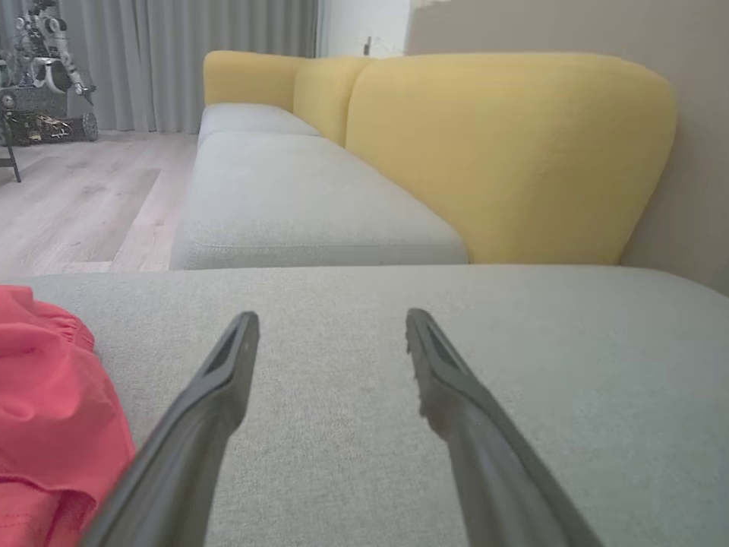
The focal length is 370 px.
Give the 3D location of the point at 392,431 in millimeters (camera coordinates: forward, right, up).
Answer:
(254, 20, -109)

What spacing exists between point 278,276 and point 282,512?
11.20 inches

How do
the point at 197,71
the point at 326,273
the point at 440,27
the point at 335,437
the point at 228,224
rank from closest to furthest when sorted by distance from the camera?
the point at 335,437 < the point at 326,273 < the point at 228,224 < the point at 440,27 < the point at 197,71

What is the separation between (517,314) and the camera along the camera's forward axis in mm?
415

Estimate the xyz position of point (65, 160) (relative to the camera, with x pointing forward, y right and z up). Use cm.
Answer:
(206.5, -179.3, 68.6)

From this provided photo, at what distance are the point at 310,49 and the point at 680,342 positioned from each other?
3.680 m

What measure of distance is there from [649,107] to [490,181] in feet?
0.896

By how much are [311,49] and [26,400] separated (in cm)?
381.2

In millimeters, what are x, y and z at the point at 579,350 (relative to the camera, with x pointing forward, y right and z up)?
(369, 205, -74)

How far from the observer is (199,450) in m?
0.063

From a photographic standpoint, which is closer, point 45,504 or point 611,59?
point 45,504

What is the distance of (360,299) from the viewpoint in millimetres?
403

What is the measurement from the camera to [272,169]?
0.914 metres

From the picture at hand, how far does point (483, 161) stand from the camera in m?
0.781

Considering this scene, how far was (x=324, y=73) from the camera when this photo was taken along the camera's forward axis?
1.868 meters

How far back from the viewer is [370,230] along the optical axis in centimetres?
68.9

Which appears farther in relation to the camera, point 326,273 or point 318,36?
point 318,36

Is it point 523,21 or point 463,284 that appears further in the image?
point 523,21

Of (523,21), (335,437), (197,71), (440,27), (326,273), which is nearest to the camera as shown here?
(335,437)

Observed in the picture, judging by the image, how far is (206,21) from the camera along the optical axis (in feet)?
9.769

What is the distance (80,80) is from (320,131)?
2063 millimetres

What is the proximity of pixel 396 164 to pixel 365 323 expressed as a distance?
873mm

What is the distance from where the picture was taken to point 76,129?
2.516m
